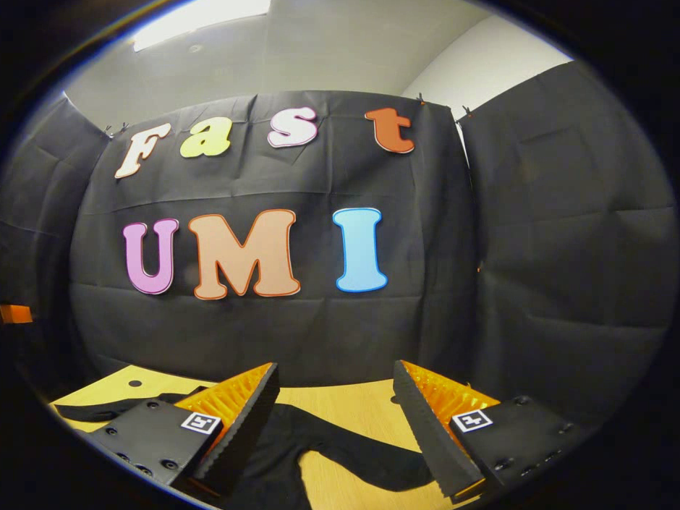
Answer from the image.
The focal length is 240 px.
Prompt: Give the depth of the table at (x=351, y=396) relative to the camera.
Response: 0.55 meters.

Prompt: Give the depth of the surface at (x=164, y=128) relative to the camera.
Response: 0.70 meters.

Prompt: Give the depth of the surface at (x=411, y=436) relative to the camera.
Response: 0.34 meters.

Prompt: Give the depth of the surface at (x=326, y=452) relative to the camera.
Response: 0.30 meters.

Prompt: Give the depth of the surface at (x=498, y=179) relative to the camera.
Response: 0.72 meters.

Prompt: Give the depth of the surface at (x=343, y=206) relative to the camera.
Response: 0.76 meters.

